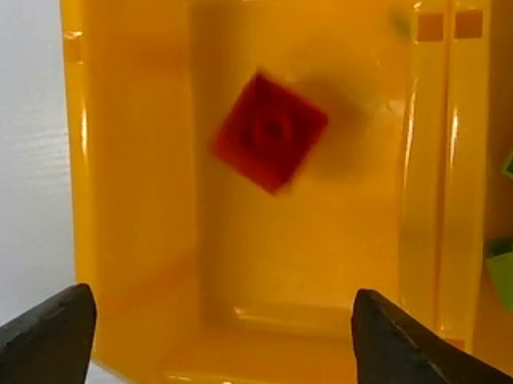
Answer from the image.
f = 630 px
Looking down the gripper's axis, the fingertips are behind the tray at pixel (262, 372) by three centimetres.
